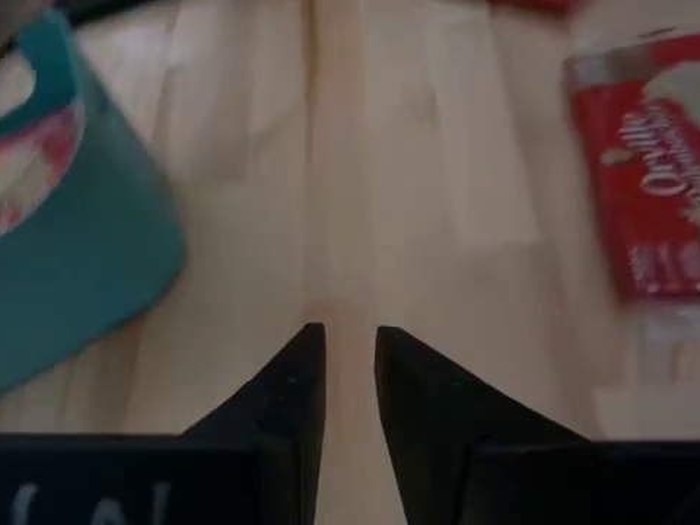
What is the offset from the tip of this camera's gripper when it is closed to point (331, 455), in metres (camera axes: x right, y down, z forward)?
(-0.011, 0.074, 0.119)

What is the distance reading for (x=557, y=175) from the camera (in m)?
0.271

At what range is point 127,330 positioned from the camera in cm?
29.3

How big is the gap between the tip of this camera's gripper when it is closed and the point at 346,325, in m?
0.150

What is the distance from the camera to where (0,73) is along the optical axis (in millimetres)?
491

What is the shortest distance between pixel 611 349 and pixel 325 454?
0.465 feet

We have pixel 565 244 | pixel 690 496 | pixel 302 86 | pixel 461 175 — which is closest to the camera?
pixel 690 496

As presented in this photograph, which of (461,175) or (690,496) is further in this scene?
(461,175)

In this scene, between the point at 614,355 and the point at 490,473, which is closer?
the point at 490,473

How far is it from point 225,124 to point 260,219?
10.1 cm

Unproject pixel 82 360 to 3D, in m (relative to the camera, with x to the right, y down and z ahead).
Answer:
(-0.173, 0.064, 0.291)

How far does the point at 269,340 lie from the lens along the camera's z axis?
0.871 feet

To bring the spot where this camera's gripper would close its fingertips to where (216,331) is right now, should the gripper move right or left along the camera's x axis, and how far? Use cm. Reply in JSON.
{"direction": "left", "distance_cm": 8.1}

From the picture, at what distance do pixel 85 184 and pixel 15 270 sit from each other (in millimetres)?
56

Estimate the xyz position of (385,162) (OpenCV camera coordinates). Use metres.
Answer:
(0.022, -0.064, 0.305)

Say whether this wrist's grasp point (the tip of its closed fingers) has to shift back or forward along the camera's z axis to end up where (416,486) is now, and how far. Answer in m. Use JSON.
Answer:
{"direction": "back", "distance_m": 0.030}

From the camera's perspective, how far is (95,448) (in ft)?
0.106

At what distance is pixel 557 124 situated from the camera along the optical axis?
287 mm

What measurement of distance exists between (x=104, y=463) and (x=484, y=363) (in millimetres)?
219

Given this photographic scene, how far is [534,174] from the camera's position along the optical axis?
27.5cm

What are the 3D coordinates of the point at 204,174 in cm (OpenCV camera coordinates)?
(-10.7, -6.5, 34.0)

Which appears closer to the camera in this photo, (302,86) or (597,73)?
(597,73)

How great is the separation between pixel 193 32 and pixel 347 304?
1.055 ft

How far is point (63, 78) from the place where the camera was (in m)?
0.307

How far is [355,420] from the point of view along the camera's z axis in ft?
0.769

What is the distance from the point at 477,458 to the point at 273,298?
228 mm

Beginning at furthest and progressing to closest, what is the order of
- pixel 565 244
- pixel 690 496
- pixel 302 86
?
pixel 302 86 → pixel 565 244 → pixel 690 496
